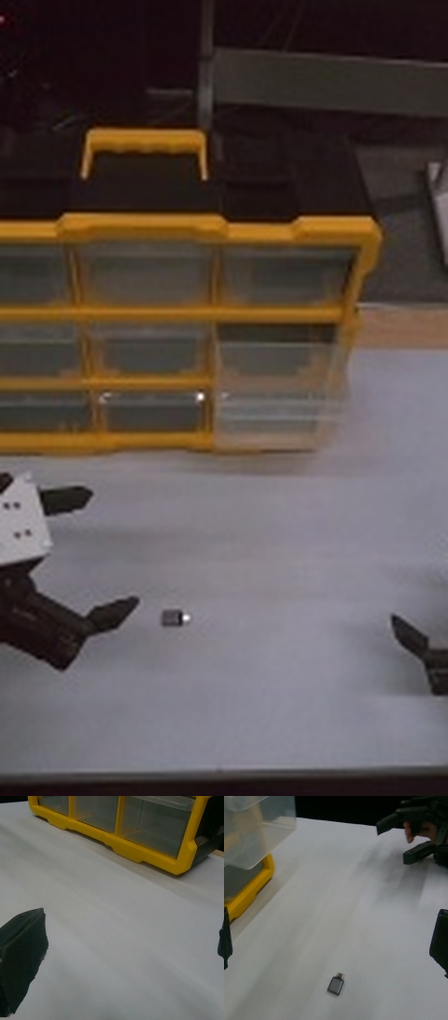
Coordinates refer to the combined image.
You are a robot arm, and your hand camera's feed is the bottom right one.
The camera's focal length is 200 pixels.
What's the distance to the surface at (379,953) from the camera position?
A. 13.1 cm
B. 28.6 cm

B.

What's the distance from my viewpoint to the little adapter at (336,983)?
A. 14.7 cm
B. 24.7 cm

B.

Along the viewing direction, how far away is the surface at (325,914)?
A. 23.6 cm
B. 33.4 cm

B.

So how far is the surface at (325,914) from the little adapter at (336,983)?
A. 12.0 cm
B. 5.8 cm
C. 24.9 cm
D. 51.8 cm

A.

What's the z-distance of the surface at (346,978) from the camera?
A. 12.3 cm
B. 5.8 cm
C. 54.9 cm
D. 25.9 cm

D.

Measure the straight-line distance from the surface at (346,978) to the surface at (379,953).
A. 5.9 cm
B. 2.9 cm
C. 24.8 cm
D. 12.1 cm

A.

